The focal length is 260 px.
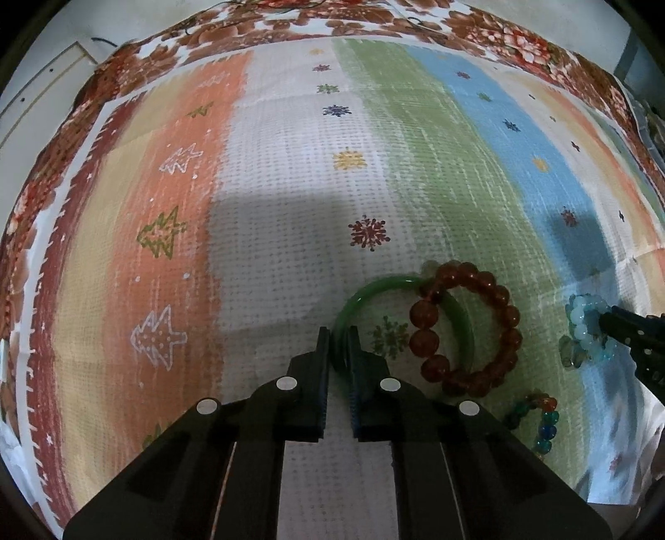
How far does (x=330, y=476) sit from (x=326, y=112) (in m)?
0.250

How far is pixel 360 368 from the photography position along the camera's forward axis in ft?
0.288

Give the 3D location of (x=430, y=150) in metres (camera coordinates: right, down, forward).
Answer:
(0.072, -0.095, 0.171)

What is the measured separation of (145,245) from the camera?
139 mm

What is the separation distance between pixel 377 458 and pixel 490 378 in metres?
0.069

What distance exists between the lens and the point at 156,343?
116 millimetres

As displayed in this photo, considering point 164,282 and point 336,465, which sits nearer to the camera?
point 336,465

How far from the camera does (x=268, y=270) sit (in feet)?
0.436

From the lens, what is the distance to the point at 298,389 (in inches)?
3.00

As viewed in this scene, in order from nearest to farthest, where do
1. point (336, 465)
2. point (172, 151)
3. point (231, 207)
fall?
point (336, 465)
point (231, 207)
point (172, 151)

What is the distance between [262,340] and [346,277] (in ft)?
0.176

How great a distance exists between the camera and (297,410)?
70 millimetres

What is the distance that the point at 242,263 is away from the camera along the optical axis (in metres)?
0.135

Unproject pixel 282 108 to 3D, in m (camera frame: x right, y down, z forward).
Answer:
(-0.048, -0.148, 0.189)

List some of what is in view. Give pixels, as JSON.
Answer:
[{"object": "green bangle", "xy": [374, 286]}, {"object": "blue bracelet", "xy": [582, 320]}, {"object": "floral bedspread", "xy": [290, 25]}, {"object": "brown bead bracelet", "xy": [498, 299]}]

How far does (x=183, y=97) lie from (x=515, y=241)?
374 millimetres

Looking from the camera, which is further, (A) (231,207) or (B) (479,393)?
(A) (231,207)

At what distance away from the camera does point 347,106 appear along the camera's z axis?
190mm
